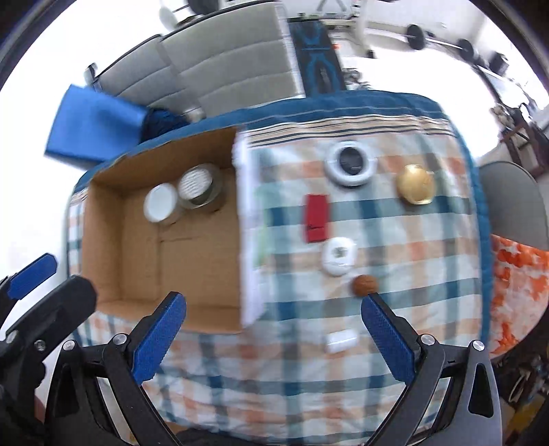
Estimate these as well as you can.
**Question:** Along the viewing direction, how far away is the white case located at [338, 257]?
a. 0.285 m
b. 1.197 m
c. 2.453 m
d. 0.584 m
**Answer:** a

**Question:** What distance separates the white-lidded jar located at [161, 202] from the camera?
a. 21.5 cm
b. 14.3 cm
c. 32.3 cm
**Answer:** c

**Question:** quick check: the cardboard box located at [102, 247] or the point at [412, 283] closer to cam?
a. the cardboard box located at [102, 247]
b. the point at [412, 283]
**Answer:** b

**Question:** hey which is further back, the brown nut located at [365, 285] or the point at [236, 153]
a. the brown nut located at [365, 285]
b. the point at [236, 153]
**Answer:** a

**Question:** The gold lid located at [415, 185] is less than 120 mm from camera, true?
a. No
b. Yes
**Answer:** a

